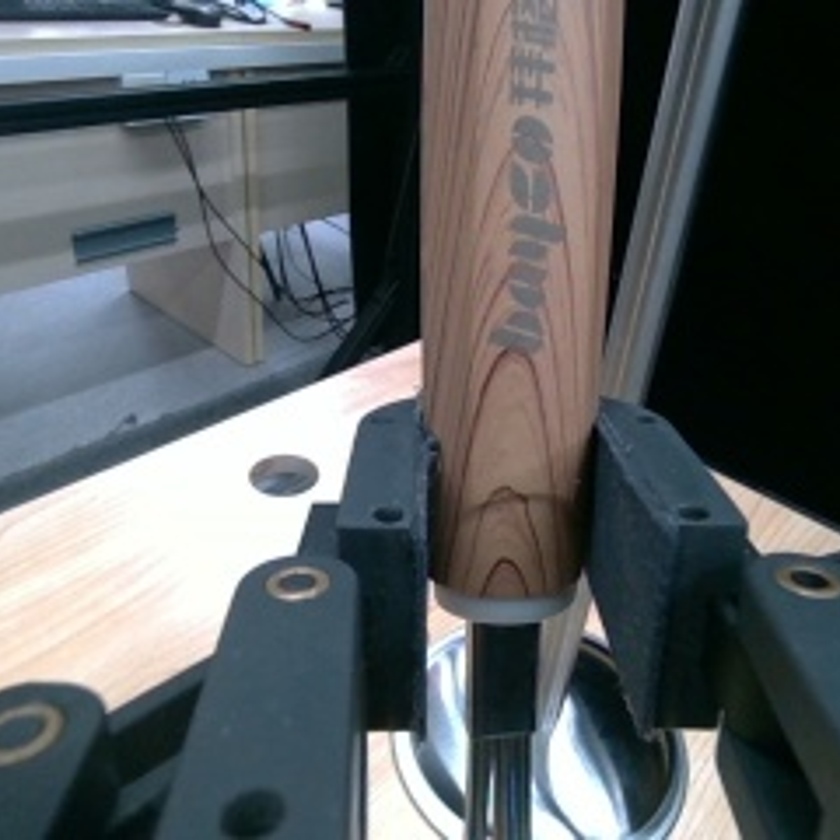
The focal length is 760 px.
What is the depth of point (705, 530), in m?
0.074
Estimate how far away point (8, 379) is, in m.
1.671
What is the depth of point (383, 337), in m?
1.586
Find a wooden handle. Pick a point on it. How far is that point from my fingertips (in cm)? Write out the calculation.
Where the fingertips would meet: at (493, 470), depth ≈ 11.4 cm
Wooden handle: at (523, 57), depth ≈ 8.6 cm
Forward = object depth - fingertip depth = 8.6 - 11.4 = -2.8 cm
Right of the fingertips ≈ 0.1 cm
Down from the fingertips ≈ -4.9 cm
Distance = sqrt(forward^2 + right^2 + down^2) = sqrt((-2.8)^2 + 0.1^2 + (-4.9)^2) = 5.6 cm
